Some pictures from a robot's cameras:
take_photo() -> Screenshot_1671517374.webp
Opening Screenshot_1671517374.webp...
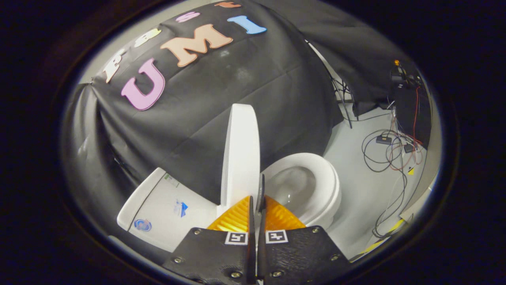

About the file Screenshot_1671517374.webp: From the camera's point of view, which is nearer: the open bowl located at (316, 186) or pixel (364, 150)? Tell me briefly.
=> The open bowl located at (316, 186) is the nearer one.
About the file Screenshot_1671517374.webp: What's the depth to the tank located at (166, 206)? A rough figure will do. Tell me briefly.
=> 0.28 m, roughly.
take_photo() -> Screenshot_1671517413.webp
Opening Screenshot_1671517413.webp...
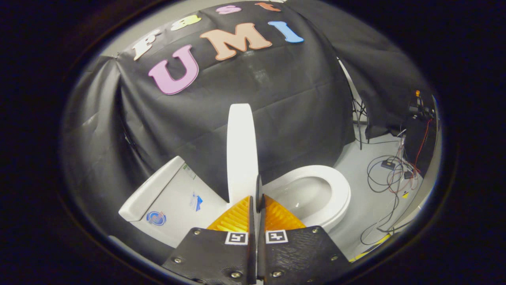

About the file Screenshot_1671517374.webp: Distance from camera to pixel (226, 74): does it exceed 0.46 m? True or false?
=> True.
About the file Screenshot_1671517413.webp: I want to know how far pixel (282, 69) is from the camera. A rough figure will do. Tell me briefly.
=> It's roughly 0.62 m from the lens.
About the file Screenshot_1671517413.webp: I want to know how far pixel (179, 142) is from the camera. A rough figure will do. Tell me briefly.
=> Around 0.67 m.
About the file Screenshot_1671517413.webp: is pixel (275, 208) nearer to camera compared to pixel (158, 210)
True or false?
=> True.
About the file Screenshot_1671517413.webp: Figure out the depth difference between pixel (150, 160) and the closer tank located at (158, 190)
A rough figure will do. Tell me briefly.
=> Around 0.33 m, I think.
